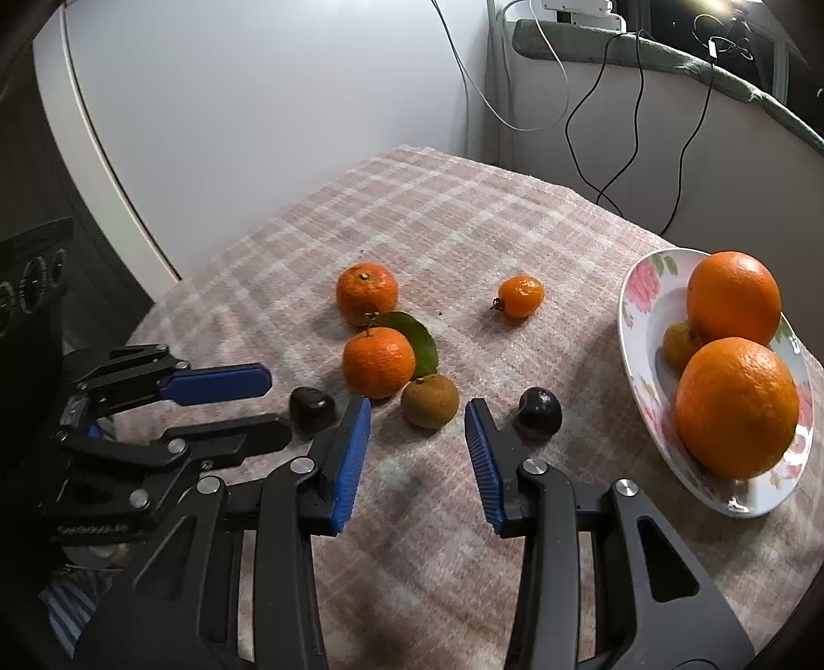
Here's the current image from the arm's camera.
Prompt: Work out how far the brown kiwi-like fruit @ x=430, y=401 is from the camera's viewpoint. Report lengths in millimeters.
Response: The depth is 138 mm.

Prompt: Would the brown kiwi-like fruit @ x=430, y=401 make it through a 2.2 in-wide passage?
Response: yes

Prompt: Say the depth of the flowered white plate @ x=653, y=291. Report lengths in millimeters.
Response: Approximately 154 mm.

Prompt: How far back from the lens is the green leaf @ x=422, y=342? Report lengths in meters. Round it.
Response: The green leaf @ x=422, y=342 sits about 0.17 m away.

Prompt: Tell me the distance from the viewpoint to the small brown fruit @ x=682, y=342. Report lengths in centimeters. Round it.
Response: 13 cm or so.

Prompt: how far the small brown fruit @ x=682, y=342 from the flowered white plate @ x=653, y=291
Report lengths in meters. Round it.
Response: Looks like 0.04 m.

